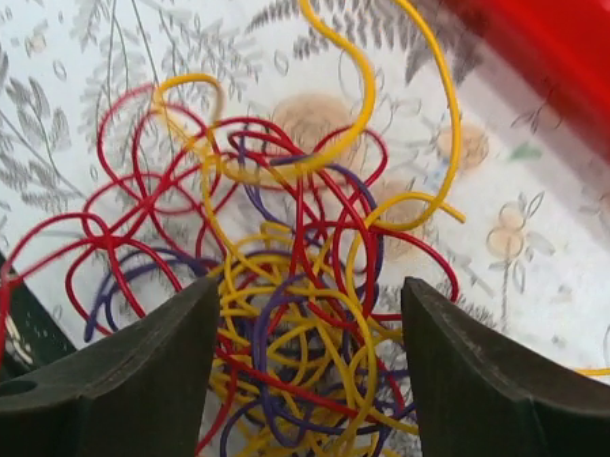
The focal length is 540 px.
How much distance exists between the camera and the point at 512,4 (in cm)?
17.3

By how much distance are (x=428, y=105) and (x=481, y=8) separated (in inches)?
1.50

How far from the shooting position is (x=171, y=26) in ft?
0.710

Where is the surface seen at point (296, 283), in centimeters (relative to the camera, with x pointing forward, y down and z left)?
(18.4, 1.9, 0.3)

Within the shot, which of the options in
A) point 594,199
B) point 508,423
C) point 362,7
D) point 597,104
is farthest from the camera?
point 362,7

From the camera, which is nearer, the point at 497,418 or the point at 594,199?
the point at 497,418

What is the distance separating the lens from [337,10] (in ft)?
0.700

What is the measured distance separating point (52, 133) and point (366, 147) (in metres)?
0.123

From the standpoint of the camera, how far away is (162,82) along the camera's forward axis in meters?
0.212

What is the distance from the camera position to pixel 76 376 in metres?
0.081

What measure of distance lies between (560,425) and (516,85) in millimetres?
175

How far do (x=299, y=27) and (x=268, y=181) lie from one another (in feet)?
0.213

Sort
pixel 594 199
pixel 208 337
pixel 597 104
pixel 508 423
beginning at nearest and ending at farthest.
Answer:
pixel 508 423, pixel 208 337, pixel 597 104, pixel 594 199

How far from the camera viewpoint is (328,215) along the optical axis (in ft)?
0.642

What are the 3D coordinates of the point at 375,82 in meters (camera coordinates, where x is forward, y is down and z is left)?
(0.206, -0.057, -0.027)

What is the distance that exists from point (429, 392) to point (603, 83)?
4.60 inches

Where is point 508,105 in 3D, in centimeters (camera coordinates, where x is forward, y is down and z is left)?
(20.1, -4.7, -7.8)

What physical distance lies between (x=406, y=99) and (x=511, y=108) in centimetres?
4.0

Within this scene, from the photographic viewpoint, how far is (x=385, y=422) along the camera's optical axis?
0.177 meters

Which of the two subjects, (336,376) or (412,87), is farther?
(412,87)

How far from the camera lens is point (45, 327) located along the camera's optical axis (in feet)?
0.670

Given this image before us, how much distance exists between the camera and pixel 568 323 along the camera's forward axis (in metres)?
0.184

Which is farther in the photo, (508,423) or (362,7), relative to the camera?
(362,7)
